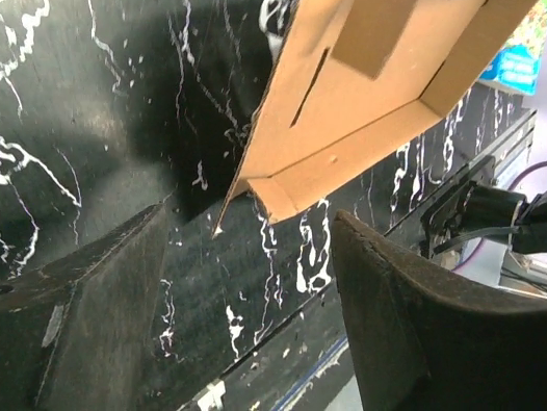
remaining stroke from the fingertips to the box at 391,36 - 5.8 centimetres
required lateral move for the box at 391,36 - right
